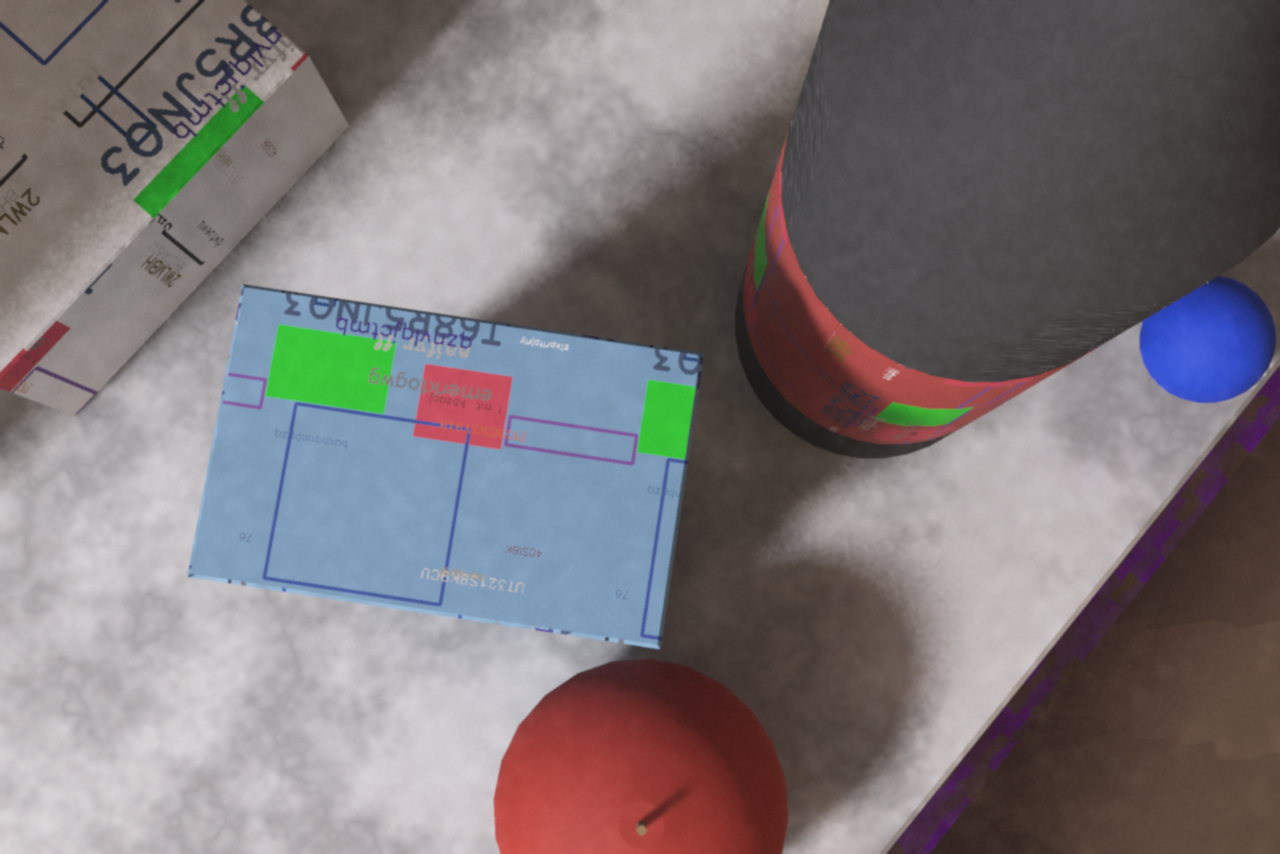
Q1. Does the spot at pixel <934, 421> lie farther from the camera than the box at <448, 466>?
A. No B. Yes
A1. B.

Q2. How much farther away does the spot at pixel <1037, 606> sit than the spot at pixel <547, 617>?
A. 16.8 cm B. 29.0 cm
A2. A.

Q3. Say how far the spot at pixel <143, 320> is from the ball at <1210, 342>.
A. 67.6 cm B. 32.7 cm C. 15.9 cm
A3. B.

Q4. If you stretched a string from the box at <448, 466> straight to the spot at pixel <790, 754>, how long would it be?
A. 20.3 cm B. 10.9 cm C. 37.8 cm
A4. A.

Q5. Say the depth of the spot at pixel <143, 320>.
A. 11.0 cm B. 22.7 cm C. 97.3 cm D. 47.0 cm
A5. D.

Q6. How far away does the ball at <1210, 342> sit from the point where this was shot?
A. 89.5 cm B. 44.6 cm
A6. B.

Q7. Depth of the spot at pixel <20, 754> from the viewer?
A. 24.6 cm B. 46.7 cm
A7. B.

